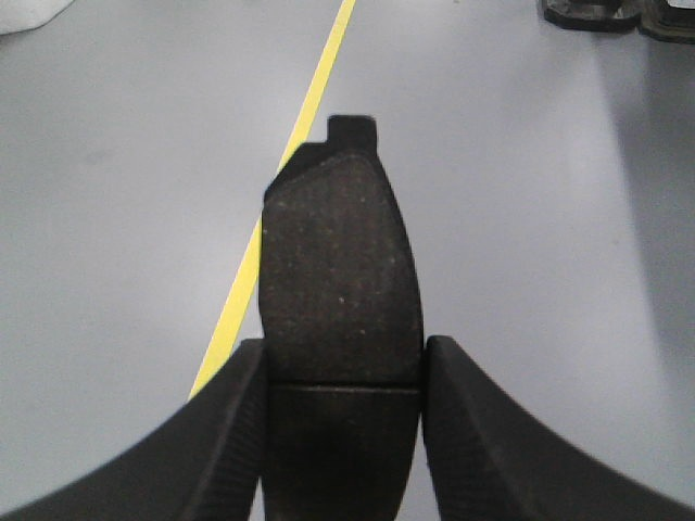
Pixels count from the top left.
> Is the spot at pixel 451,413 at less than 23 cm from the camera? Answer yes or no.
yes
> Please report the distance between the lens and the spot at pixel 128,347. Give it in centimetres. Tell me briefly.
The spot at pixel 128,347 sits 133 cm from the camera.
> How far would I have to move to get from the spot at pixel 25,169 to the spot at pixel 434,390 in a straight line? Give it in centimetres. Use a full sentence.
The distance of the spot at pixel 25,169 from the spot at pixel 434,390 is about 209 cm.
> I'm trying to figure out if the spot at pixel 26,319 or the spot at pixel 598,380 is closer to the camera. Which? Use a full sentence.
The spot at pixel 26,319 and the spot at pixel 598,380 differ in depth, and the closer of them is the spot at pixel 598,380.
